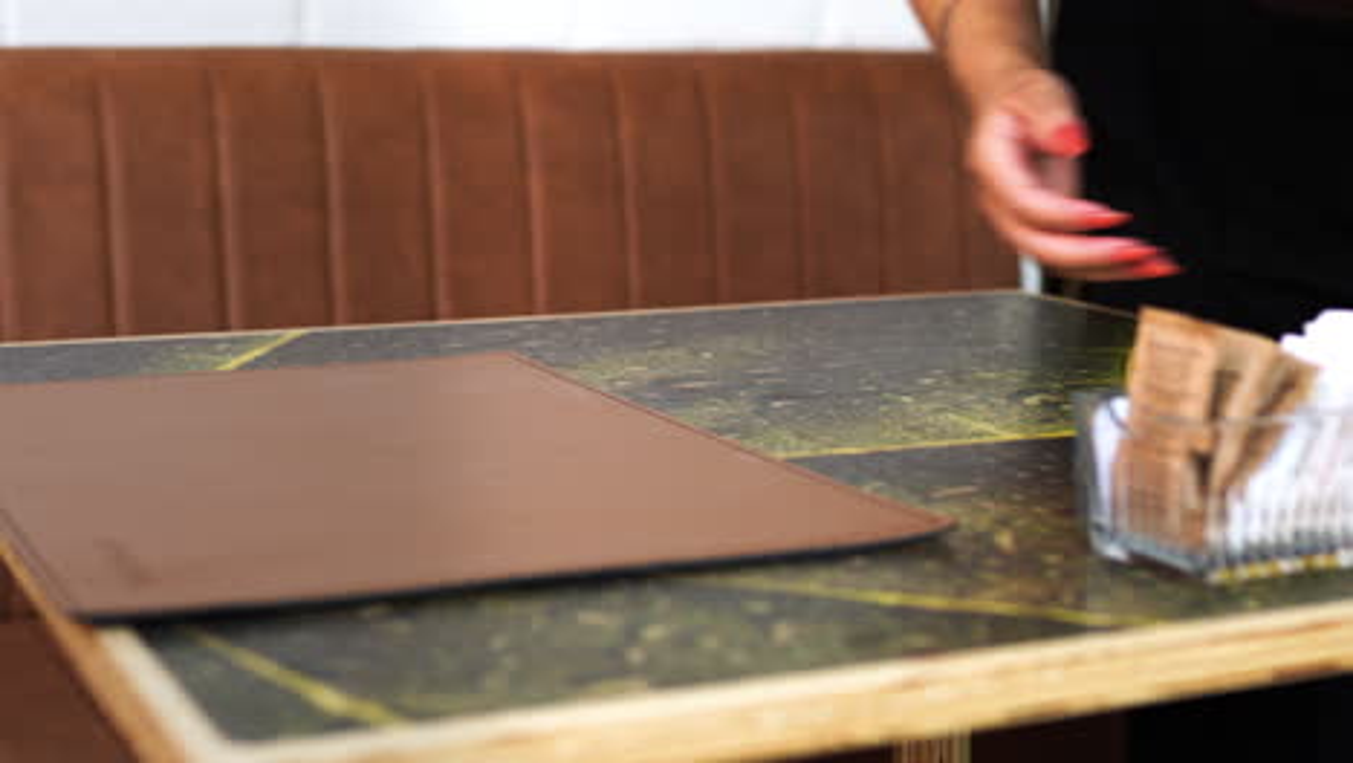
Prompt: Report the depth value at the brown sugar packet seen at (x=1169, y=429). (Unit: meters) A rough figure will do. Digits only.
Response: 0.92

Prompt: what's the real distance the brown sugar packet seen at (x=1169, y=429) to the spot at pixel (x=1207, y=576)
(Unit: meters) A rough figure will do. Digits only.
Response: 0.06

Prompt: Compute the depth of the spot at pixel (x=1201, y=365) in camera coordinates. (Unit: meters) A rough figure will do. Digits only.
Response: 0.91

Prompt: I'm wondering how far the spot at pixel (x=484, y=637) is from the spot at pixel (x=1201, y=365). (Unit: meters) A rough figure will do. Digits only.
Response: 0.26

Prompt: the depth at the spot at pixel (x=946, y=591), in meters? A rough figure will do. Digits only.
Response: 0.92

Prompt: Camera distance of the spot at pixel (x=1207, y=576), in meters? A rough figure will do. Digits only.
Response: 0.93

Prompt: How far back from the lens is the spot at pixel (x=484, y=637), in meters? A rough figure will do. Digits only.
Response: 0.87

